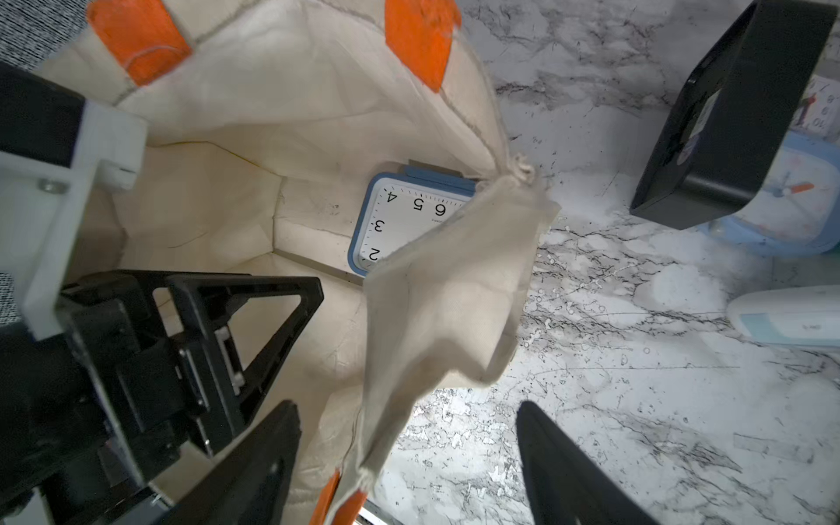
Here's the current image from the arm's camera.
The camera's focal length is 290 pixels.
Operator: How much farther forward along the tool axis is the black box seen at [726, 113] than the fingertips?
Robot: 165 millimetres more.
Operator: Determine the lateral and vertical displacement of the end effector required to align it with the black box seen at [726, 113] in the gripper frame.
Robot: I'd say 222 millimetres right and 79 millimetres up.
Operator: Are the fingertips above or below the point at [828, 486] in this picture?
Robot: In the picture, the fingertips are above the point at [828, 486].
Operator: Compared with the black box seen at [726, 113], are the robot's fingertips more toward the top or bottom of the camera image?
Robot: The robot's fingertips are closer to the bottom edge than the black box seen at [726, 113].
